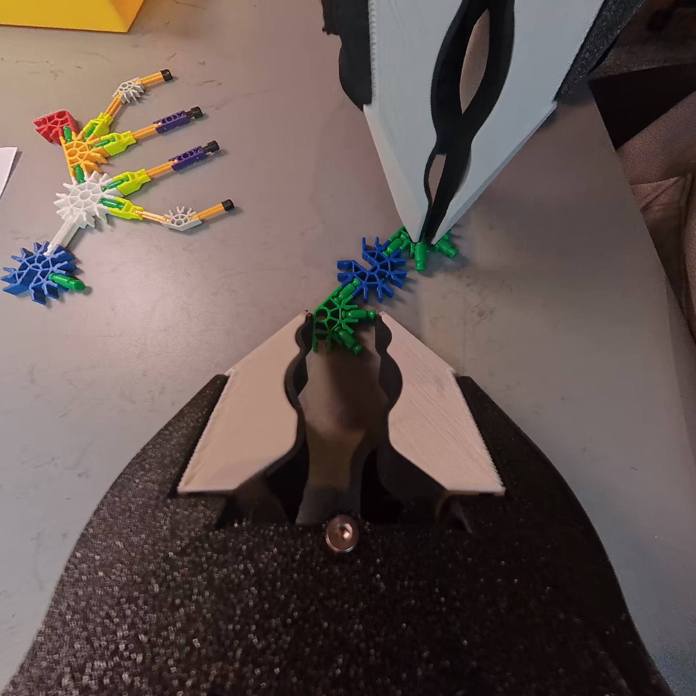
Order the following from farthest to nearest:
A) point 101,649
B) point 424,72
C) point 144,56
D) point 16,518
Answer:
1. point 144,56
2. point 16,518
3. point 424,72
4. point 101,649

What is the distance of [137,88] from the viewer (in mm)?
206

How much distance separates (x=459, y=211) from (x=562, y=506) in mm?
114

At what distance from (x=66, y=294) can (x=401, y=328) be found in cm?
19.1

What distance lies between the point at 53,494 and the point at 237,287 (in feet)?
0.430

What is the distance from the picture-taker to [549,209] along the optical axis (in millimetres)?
169

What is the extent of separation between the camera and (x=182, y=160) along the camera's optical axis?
0.185 m

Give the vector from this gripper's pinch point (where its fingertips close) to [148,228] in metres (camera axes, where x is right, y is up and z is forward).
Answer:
(-0.121, 0.059, 0.025)

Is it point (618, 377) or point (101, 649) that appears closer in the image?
point (101, 649)

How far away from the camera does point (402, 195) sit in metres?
0.123

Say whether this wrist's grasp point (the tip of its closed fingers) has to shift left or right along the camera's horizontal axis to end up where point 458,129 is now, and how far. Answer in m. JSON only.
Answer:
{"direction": "right", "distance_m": 0.041}

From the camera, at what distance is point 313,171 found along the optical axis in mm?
185

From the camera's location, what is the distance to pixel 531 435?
137 mm

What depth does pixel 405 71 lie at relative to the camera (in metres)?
0.087

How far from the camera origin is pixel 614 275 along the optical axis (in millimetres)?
156

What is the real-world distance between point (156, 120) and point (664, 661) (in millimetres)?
386

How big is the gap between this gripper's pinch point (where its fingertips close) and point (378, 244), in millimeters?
47

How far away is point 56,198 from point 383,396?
9.46 inches

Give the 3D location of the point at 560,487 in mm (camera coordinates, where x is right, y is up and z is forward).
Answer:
(46, -30, 64)

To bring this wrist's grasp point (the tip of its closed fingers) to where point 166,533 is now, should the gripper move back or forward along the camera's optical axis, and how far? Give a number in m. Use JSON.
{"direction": "back", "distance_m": 0.097}

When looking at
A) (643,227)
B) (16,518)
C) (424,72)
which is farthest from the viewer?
(643,227)

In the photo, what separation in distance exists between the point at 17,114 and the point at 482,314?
34.6 cm

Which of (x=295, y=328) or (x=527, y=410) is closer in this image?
(x=295, y=328)

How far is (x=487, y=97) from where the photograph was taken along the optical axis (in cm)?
9.7

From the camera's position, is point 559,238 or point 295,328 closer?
point 295,328

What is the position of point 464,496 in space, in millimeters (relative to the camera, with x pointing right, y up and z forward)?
(25, -32, 62)

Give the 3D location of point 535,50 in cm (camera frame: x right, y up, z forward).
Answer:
(5.3, 8.4, 8.3)
